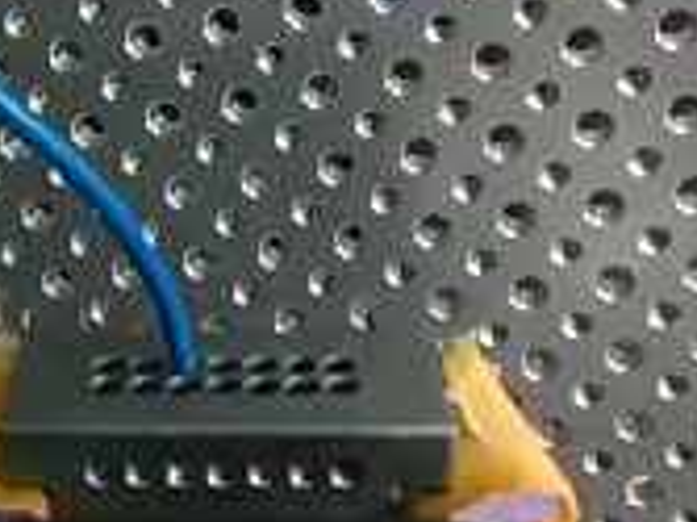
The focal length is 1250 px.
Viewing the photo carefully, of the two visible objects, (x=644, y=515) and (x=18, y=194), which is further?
(x=644, y=515)

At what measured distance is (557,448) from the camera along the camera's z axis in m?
0.339

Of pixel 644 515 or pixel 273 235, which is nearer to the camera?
pixel 273 235

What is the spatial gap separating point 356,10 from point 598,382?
11.3 cm

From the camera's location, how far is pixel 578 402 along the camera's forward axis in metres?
0.333

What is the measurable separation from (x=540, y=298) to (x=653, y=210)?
3.5cm

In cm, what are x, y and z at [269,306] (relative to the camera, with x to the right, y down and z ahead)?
(-2.1, 1.2, 32.8)

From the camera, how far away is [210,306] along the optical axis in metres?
0.329

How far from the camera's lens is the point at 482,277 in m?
0.319

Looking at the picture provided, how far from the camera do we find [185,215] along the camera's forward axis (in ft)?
1.044

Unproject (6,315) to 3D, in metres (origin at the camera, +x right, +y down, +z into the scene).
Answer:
(-0.093, 0.015, 0.336)

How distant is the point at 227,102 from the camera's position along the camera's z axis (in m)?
0.305

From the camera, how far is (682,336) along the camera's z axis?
321 millimetres

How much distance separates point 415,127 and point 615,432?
0.097 m

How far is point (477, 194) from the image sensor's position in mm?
311

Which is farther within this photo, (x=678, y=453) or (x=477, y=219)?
(x=678, y=453)

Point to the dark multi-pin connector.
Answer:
(227, 423)

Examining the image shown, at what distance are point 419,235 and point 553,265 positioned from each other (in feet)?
0.108
